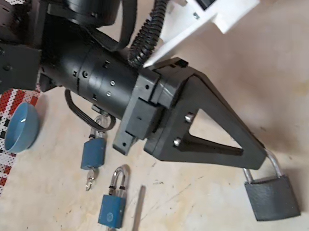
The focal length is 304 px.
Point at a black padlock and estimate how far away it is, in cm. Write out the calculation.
Position in the image: (272, 198)
Edges: (248, 198), (291, 183)
Apparent size = √((291 - 248)² + (198 - 183)²) = 46 px
Actual size ≈ 3.3 cm
Distance from the camera = focal length · actual size / apparent size = 304 · 3.3 / 46 = 21.8 cm
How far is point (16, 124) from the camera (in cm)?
74.3
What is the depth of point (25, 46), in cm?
22.8
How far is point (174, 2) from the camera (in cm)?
23.0
